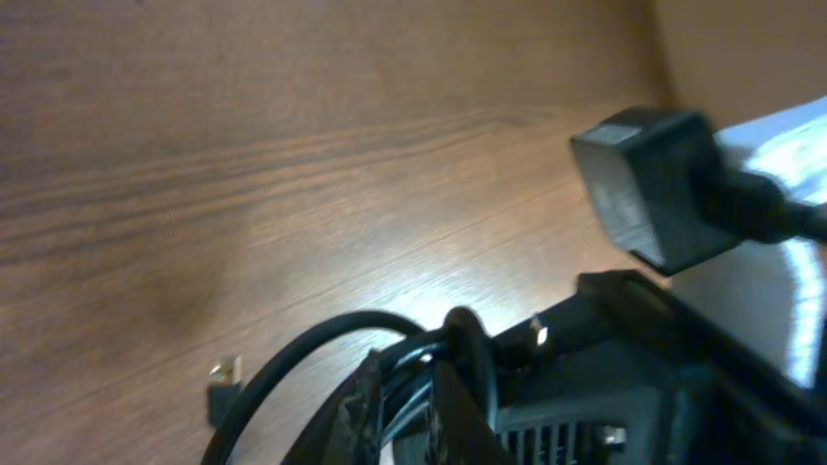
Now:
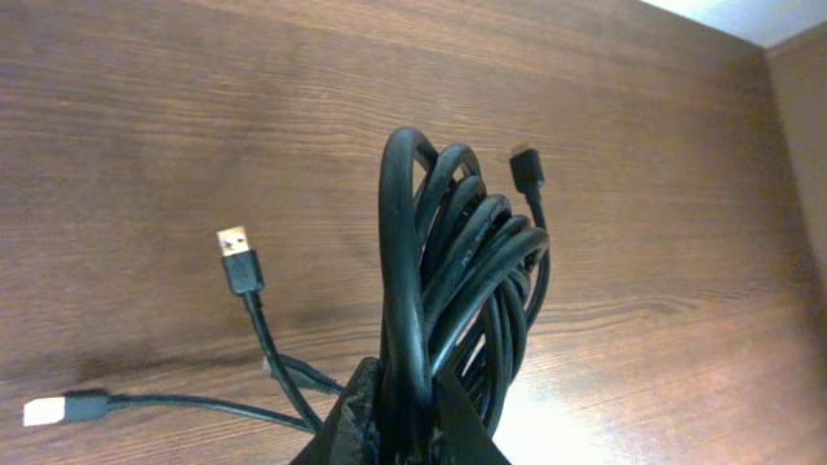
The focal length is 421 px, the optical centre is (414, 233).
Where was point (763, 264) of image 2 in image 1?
[618, 65]
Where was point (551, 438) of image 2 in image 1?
[396, 282]
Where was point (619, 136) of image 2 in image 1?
out of view
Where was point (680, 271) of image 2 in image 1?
[530, 78]
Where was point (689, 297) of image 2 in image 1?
[543, 106]
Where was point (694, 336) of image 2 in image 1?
[553, 147]
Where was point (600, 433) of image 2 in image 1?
[457, 265]
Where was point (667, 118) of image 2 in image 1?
out of view
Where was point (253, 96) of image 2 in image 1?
out of view
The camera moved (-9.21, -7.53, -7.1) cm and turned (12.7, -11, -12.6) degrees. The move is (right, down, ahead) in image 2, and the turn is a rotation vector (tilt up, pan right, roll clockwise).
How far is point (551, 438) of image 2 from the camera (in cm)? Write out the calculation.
Match in image 1: (396, 282)
Lens distortion: small
Without the rotation = (396, 282) rotated by (-12.7, 11, 12.6) degrees = (456, 385)
Parallax in x = 456 - 551 = -95 px
Pixels from centre = 456 - 414 = 42 px
Depth = (focal length · move right - pixels from centre · move ahead) / parallax = (421 · (-9.21) - 42 · (-7.1)) / (-95) = (-3877.41 - (-298.2)) / (-95) = -3579.21 / (-95) = 37.7 cm
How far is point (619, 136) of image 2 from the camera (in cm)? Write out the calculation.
Match in image 1: out of view, so can't triangulate
Estimated depth ≈ 49.9 cm
